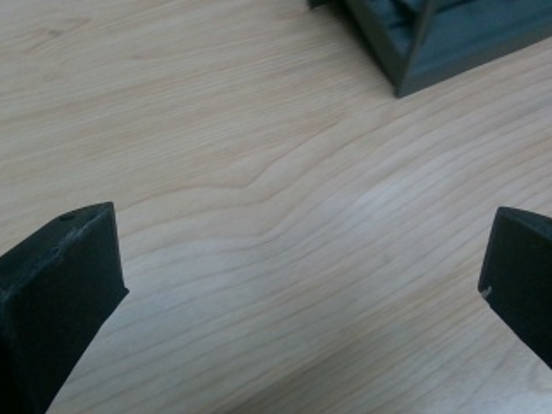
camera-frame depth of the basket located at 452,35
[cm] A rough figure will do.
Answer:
Roughly 20 centimeters.
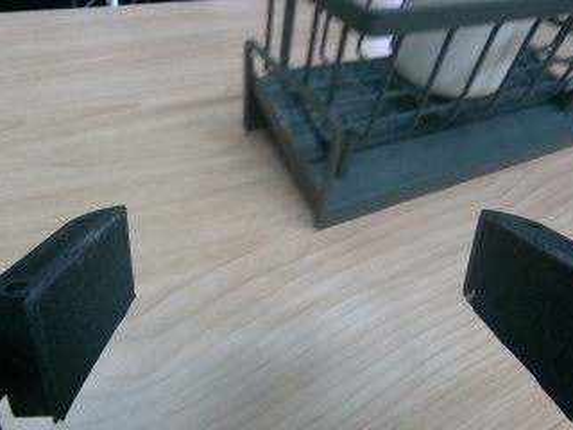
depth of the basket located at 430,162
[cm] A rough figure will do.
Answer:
Roughly 23 centimeters.
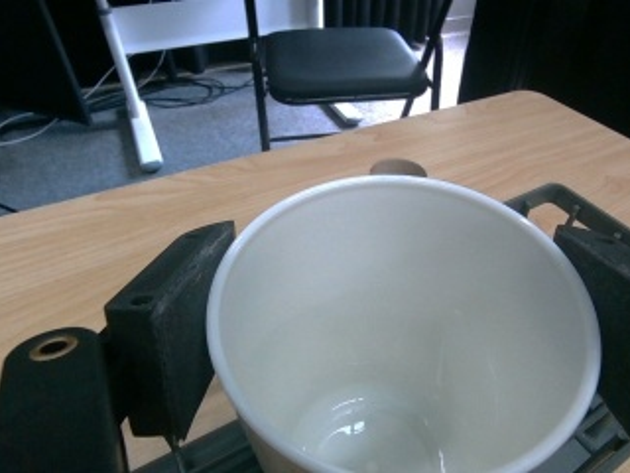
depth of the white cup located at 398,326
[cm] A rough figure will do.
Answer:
Roughly 12 centimeters.
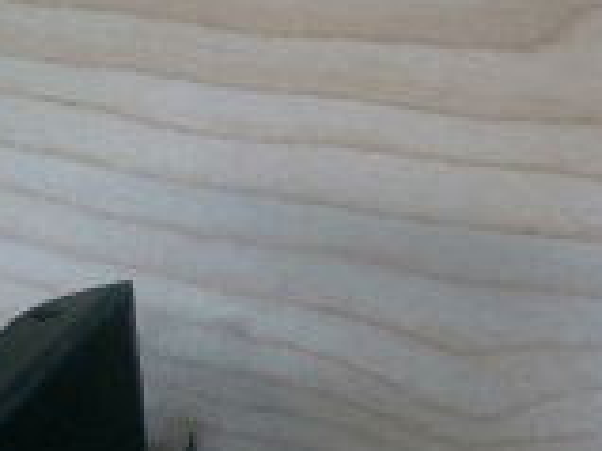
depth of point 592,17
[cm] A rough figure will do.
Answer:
Roughly 13 centimeters.
